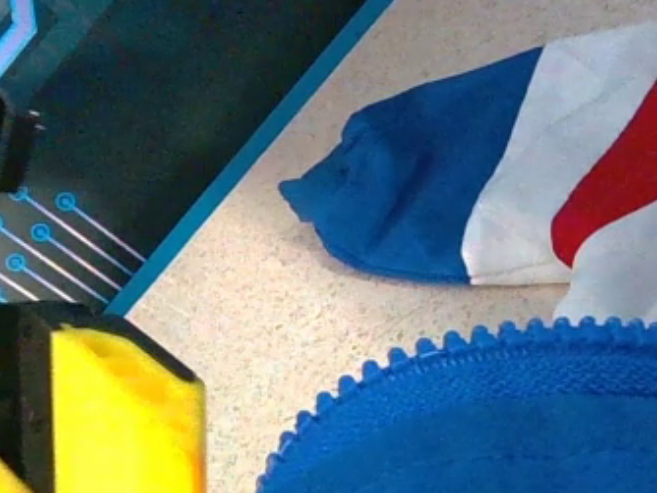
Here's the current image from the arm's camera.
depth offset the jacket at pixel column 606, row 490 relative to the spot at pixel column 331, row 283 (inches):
-16.1
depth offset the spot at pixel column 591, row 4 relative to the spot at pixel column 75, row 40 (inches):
-6.5
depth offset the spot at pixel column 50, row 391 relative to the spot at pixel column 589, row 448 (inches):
4.3
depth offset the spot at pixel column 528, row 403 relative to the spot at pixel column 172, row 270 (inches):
-22.5
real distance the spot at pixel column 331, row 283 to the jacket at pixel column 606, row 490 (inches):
16.1
